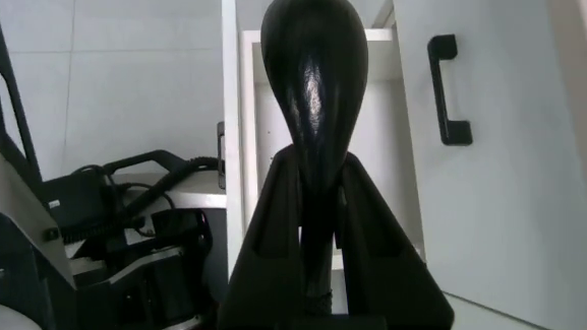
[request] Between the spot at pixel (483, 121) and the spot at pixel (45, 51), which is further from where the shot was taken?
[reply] spot at pixel (45, 51)
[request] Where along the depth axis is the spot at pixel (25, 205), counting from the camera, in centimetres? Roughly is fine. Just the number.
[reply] 23
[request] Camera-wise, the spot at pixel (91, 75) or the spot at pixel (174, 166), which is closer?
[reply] spot at pixel (174, 166)
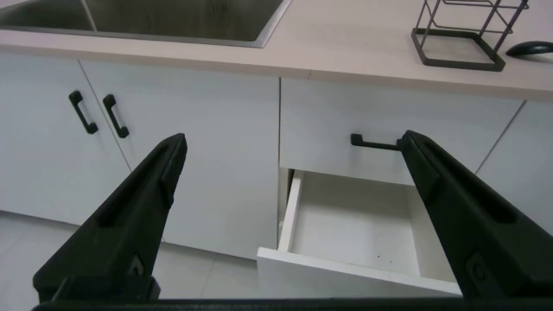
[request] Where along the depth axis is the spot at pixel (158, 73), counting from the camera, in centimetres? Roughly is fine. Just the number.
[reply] 51
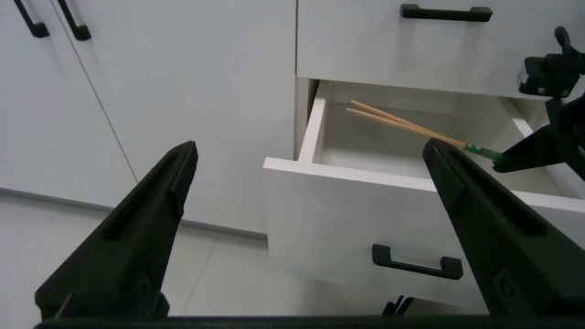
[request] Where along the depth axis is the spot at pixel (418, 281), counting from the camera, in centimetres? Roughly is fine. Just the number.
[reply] 39
